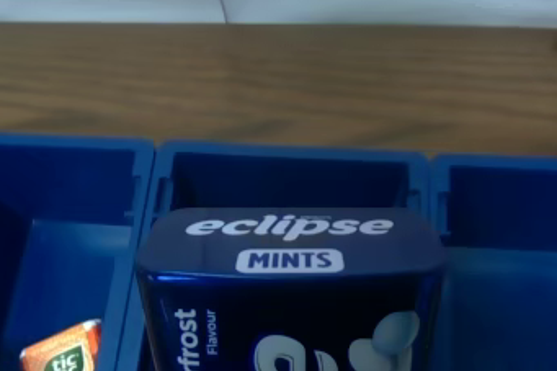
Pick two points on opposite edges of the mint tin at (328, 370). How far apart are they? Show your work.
True span ≈ 3.2 cm
Opposite edges: (157, 370), (422, 370)
Span in pixels = 422 − 157 = 265 px
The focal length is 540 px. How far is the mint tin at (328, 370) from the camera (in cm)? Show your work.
Distance = focal length × true span / span in pixels = 540 × 3.2 / 265 = 6.5 cm
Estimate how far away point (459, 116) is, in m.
0.292
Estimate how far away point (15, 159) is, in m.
0.212
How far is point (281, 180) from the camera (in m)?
0.211
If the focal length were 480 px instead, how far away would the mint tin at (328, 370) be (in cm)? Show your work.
Distance = focal length × true span / span in pixels = 480 × 3.2 / 265 = 5.8 cm
